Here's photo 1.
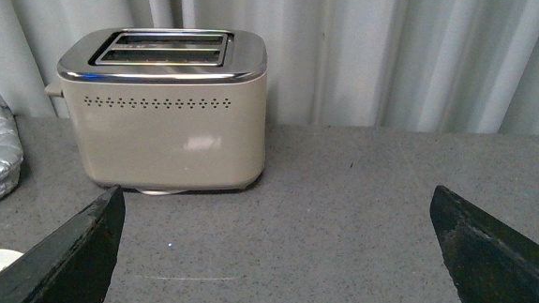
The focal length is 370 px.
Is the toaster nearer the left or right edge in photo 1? Left.
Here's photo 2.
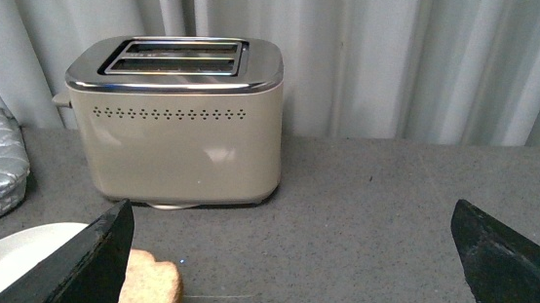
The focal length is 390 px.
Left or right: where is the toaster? Left.
